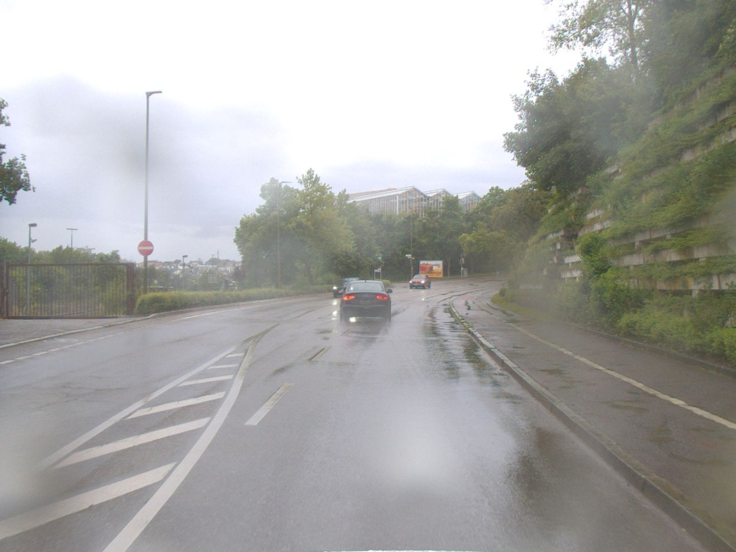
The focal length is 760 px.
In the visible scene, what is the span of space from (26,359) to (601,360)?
30.7 feet

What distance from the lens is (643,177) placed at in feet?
69.5

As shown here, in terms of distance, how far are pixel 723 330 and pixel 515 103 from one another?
25433 millimetres

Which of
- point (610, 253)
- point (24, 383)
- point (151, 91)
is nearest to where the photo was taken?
point (24, 383)

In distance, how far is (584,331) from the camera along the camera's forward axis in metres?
18.7

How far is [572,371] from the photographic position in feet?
36.1

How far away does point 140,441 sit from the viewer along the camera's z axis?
6610mm

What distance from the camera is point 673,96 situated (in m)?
20.6

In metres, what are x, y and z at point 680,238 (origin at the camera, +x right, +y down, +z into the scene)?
(6.39, -0.72, 15.41)

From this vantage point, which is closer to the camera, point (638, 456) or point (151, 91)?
point (638, 456)

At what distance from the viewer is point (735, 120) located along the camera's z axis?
1497cm

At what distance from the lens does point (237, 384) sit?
10096 mm

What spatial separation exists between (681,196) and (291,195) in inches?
1819

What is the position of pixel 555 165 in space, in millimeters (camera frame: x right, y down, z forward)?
(8497, -4754, 34136)

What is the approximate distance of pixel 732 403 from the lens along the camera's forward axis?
8013 mm

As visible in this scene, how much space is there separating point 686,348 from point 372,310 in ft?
43.0

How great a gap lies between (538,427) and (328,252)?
6158 cm

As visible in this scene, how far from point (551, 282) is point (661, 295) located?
16686mm

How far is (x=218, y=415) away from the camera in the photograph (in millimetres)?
8020

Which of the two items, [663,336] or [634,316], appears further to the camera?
[634,316]

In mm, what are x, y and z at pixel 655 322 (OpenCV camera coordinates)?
(5585, 859, 14673)

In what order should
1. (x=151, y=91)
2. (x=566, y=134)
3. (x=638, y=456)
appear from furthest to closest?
(x=566, y=134), (x=151, y=91), (x=638, y=456)
